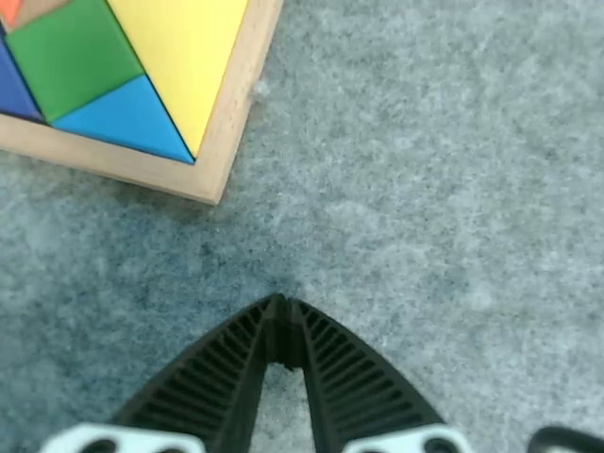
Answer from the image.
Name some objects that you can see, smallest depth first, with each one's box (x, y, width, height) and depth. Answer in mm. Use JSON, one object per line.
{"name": "wooden tangram tray", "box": [0, 0, 283, 204], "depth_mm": 130}
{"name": "blue triangle block", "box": [0, 36, 42, 86], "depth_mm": 130}
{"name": "blue triangle block", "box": [52, 76, 142, 88], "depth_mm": 131}
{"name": "green square block", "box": [6, 0, 137, 123], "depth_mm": 134}
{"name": "yellow triangle block", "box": [109, 0, 139, 157], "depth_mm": 136}

